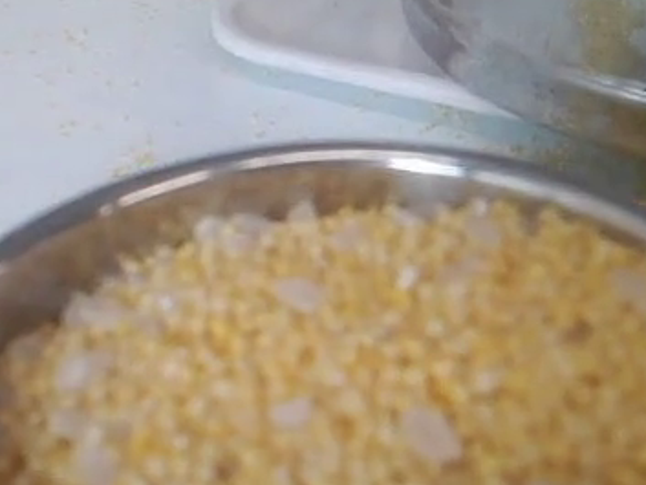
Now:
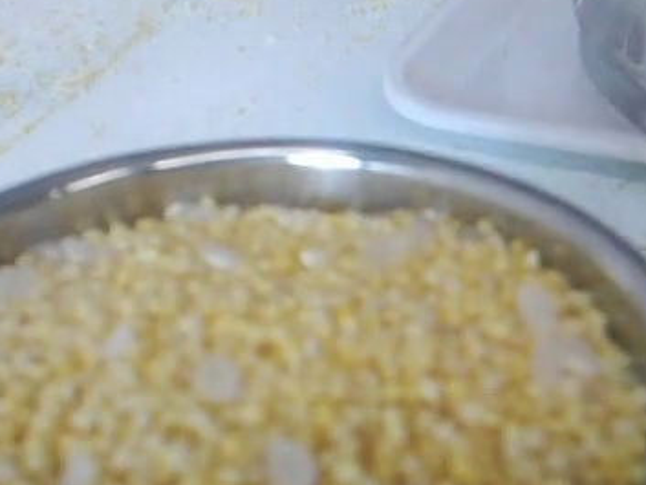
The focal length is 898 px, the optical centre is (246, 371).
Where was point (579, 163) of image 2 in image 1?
[392, 107]
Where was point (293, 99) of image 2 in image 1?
[122, 32]
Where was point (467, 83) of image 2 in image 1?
[295, 27]
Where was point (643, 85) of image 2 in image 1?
[448, 24]
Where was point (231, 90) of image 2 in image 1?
[59, 19]
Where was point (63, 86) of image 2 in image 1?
out of view
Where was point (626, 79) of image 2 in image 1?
[434, 19]
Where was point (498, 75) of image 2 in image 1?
[326, 22]
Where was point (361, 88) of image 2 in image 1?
[192, 27]
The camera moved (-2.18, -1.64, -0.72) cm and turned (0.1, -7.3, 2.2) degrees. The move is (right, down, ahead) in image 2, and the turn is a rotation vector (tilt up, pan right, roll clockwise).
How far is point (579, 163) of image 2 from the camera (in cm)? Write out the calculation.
Match in image 1: (392, 107)
Lens distortion: small
Without the rotation = (392, 107) rotated by (-0.1, 7.3, -2.2) degrees = (502, 93)
Shift in x = 502 - 579 = -77 px
Pixels from centre = 502 - 246 = 256 px
Depth = (focal length · move right - pixels from centre · move ahead) / shift = (898 · (-2.18) - 256 · (-0.72)) / (-77) = (-1957.64 - (-184.32)) / (-77) = -1773.32 / (-77) = 23.0 cm
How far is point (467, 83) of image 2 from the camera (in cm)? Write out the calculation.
Match in image 1: (295, 27)
Lens distortion: small
Without the rotation = (295, 27) rotated by (-0.1, 7.3, -2.2) degrees = (398, 20)
Shift in x = 398 - 467 = -69 px
Pixels from centre = 398 - 246 = 152 px
Depth = (focal length · move right - pixels from centre · move ahead) / shift = (898 · (-2.18) - 152 · (-0.72)) / (-69) = (-1957.64 - (-109.44)) / (-69) = -1848.2 / (-69) = 26.8 cm
